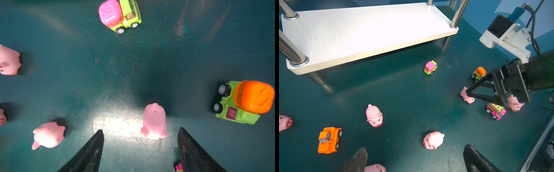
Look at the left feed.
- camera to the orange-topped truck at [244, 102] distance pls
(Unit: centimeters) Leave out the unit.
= 10.1
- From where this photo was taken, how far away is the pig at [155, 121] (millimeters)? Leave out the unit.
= 120
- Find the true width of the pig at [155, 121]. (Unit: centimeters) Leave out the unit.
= 3.0
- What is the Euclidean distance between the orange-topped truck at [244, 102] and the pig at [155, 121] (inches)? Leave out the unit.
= 3.8
